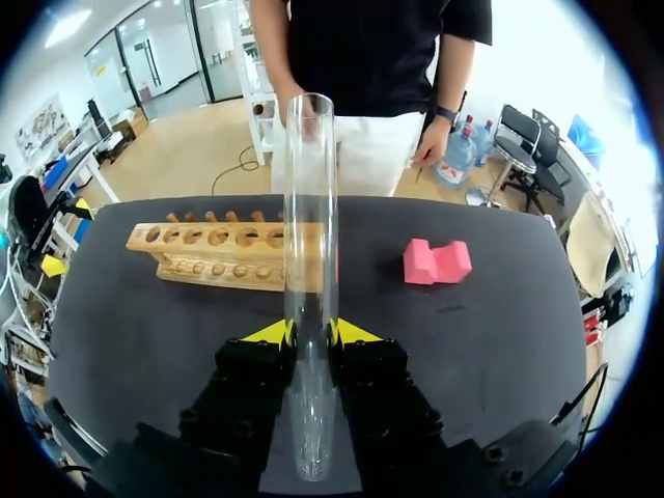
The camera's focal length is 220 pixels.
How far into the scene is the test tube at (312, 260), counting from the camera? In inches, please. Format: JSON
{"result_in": 3.7}
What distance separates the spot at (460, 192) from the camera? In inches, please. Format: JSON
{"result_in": 55.6}
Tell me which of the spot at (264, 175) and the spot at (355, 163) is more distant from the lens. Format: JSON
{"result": "spot at (264, 175)"}
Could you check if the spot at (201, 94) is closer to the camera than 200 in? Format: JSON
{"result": true}
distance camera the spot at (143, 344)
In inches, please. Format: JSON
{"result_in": 7.8}
